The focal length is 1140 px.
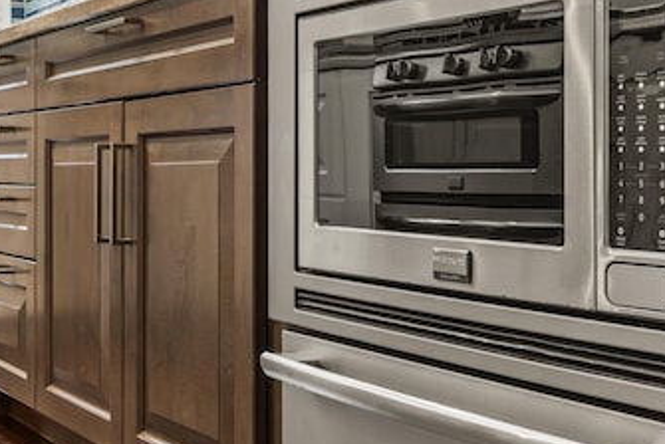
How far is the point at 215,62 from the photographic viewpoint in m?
1.65

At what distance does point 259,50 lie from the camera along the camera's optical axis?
155cm

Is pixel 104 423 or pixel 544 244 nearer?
pixel 544 244

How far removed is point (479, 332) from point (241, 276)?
0.52 meters

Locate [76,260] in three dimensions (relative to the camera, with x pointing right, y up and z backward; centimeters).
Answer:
(-49, -7, -213)

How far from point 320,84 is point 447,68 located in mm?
264

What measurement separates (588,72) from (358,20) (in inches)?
15.3

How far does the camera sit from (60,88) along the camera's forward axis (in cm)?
222

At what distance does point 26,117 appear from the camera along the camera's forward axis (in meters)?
2.40

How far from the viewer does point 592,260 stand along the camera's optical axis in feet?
3.38

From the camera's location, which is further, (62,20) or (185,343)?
(62,20)

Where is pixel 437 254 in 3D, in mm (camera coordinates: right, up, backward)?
(111, -35, -1218)

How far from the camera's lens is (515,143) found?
3.69 feet

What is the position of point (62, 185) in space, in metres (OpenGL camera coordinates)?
(-0.53, 0.07, -2.20)

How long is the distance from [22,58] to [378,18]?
53.3 inches

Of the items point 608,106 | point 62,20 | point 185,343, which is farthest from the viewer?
point 62,20

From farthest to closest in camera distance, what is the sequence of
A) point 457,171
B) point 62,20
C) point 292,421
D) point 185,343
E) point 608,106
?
point 62,20
point 185,343
point 292,421
point 457,171
point 608,106

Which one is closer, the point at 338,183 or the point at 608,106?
the point at 608,106

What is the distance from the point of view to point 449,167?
1218 millimetres

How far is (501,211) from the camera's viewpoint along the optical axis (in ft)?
3.76

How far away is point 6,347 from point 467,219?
162 cm

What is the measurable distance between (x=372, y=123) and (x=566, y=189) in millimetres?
336

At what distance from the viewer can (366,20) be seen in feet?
4.36
